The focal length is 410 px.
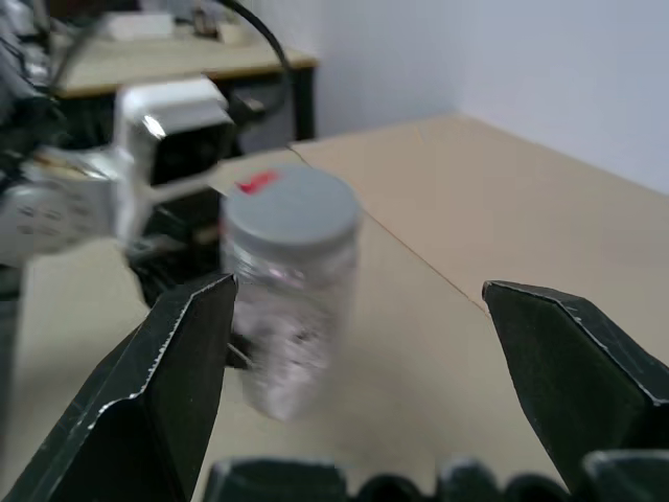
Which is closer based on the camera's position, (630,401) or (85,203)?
(630,401)

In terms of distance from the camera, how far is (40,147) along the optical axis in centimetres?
23.4

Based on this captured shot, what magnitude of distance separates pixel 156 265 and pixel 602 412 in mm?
184

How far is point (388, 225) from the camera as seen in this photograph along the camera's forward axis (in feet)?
1.579

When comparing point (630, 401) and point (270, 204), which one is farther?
point (270, 204)

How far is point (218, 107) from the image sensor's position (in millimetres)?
185

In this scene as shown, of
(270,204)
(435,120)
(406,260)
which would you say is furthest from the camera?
(435,120)

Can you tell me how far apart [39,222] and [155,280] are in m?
0.090

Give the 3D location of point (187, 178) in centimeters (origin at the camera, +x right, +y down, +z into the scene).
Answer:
(-6.8, -3.5, 19.9)

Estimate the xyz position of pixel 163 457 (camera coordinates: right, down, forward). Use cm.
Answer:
(-2.4, 3.1, 6.1)

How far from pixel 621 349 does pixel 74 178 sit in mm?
249

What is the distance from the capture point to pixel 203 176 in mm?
205

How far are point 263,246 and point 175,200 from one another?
0.100 metres

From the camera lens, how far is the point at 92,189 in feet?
0.745

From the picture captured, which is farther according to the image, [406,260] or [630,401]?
[406,260]

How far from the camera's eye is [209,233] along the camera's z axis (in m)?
0.203

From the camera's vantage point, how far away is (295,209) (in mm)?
140

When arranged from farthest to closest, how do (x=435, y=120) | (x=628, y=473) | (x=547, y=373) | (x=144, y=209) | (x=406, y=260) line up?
(x=435, y=120) → (x=406, y=260) → (x=144, y=209) → (x=547, y=373) → (x=628, y=473)

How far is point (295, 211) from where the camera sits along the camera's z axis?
0.139 meters

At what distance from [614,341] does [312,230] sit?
0.087m

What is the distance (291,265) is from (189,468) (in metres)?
0.073

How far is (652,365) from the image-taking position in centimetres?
6.1

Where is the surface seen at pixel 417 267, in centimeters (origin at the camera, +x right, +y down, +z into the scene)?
(9.0, 1.6, 41.7)
